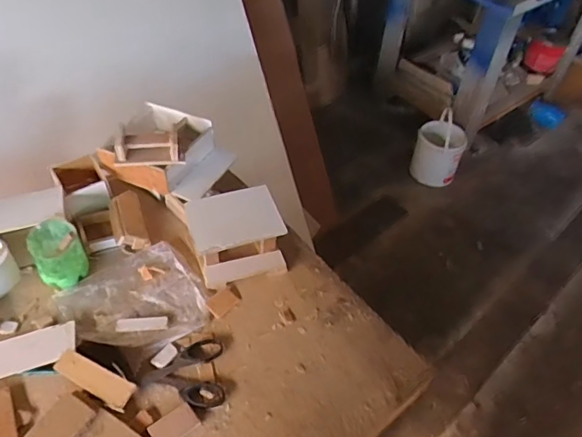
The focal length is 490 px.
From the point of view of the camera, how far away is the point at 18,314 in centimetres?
61.2

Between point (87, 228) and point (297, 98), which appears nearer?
point (87, 228)

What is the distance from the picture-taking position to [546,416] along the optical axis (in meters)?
1.566

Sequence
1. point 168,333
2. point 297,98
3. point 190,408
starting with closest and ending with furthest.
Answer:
1. point 190,408
2. point 168,333
3. point 297,98

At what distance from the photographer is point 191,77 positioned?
5.010ft

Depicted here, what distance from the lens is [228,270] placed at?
0.675 meters

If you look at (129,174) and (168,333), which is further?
(129,174)

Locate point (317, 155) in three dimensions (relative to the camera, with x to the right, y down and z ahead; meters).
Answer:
(0.101, -0.239, 1.880)

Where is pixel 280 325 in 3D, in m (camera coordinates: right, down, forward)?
(-0.013, 0.138, 0.634)

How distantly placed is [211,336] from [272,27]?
1.408 meters

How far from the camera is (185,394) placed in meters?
0.548

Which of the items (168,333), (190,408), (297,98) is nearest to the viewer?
(190,408)

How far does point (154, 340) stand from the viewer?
1.956 ft

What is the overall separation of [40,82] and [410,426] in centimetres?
130.7

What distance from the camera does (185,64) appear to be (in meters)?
1.515

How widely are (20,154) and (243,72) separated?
67.4 centimetres

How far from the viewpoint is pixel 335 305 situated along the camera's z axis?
2.178 feet

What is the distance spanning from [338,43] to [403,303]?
1394mm

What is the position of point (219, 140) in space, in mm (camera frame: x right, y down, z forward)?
(-232, -253, 1598)

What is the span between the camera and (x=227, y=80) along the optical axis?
4.893 feet

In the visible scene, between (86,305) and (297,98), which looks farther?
(297,98)

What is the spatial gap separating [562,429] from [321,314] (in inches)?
51.20

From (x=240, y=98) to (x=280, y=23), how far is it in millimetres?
418
